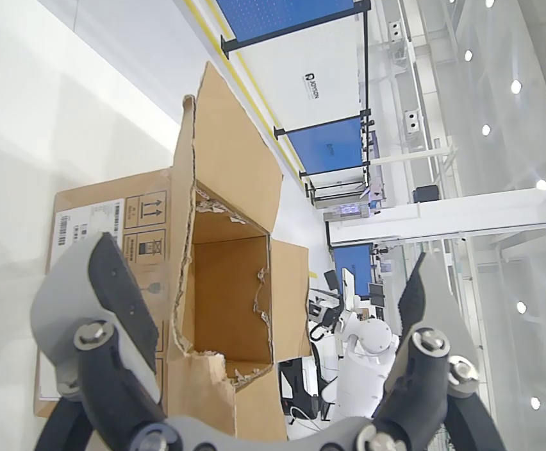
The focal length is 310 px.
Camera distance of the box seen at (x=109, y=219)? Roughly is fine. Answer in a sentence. The box seen at (x=109, y=219) appears at a camera distance of 30 centimeters.
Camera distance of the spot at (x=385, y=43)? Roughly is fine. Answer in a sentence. The spot at (x=385, y=43) appears at a camera distance of 594 centimeters.
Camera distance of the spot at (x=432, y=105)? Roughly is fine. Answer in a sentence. The spot at (x=432, y=105) appears at a camera distance of 641 centimeters.
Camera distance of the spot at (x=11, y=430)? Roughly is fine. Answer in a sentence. The spot at (x=11, y=430) appears at a camera distance of 26 centimeters.
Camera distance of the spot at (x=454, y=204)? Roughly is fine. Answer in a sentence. The spot at (x=454, y=204) appears at a camera distance of 518 centimeters.
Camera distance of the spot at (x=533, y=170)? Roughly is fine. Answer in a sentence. The spot at (x=533, y=170) appears at a camera distance of 498 centimeters.
